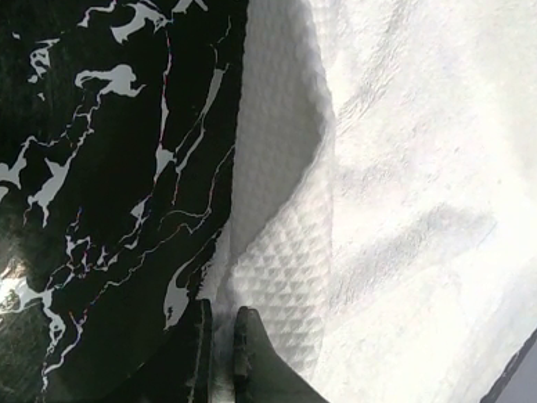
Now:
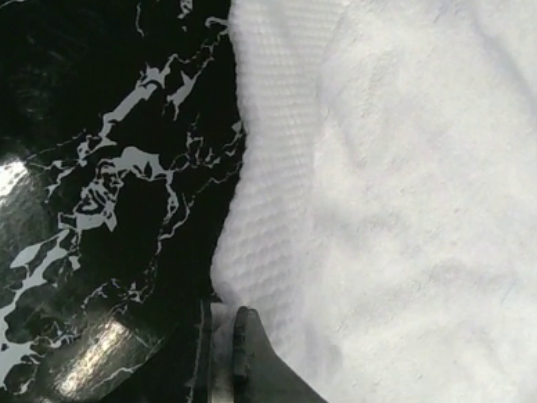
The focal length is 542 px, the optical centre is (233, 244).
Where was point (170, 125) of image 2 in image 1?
[39, 234]
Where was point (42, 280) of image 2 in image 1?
out of view
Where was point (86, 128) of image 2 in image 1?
out of view
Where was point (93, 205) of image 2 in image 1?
out of view
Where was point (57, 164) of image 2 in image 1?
out of view
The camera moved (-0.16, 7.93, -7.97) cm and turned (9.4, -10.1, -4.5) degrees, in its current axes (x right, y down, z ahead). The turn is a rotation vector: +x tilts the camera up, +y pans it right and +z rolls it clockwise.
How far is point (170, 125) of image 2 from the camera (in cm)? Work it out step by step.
Same point in image 1: (39, 234)
Lens distortion: small
Without the rotation = (39, 234) rotated by (-9.4, 10.1, 4.5) degrees = (138, 311)
Shift in y = 311 - 125 = 186 px
Pixels from centre = 311 - 244 = 67 px
Depth = (focal length * move down - pixels from centre * move ahead) / shift = (542 * 7.93 - 67 * (-7.97)) / 186 = (4298.06 - (-533.99)) / 186 = 4832.05 / 186 = 26.0 cm
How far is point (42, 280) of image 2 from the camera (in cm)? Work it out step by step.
Same point in image 1: out of view, so can't triangulate
Estimated depth ≈ 25.5 cm
